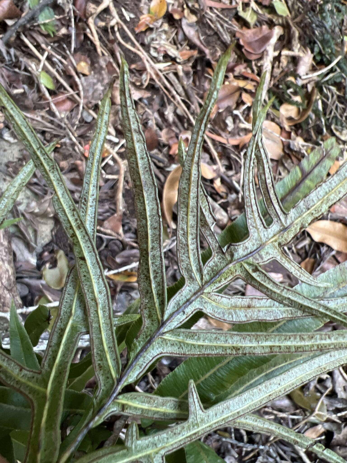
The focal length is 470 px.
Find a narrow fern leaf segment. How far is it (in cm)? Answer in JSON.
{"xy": [145, 211], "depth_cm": 22.8}
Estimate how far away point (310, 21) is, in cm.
50.1
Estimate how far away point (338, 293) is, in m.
0.254
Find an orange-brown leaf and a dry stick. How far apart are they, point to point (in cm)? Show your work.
Orange-brown leaf: at (124, 277), depth ≈ 42.0 cm
Dry stick: at (162, 77), depth ≈ 45.7 cm
Gap in the image plane ≈ 19.4 cm
Depth gap = 45.7 - 42.0 = 3.7 cm
Distance = √(gap in the image plane² + depth gap²) = √(19.4² + 3.7²) = 19.7 cm
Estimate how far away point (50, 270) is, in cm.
40.8
